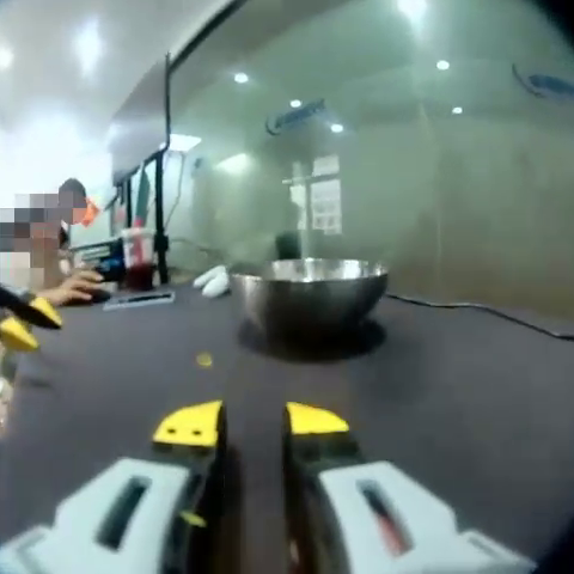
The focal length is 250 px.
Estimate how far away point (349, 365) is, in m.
0.233
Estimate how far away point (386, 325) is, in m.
0.328
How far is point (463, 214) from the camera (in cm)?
36.2
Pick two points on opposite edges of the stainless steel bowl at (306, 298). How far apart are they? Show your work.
True size ≈ 14.4 cm
Edges: (240, 298), (379, 298)
Size in pixels = 379 - 240 = 139 px
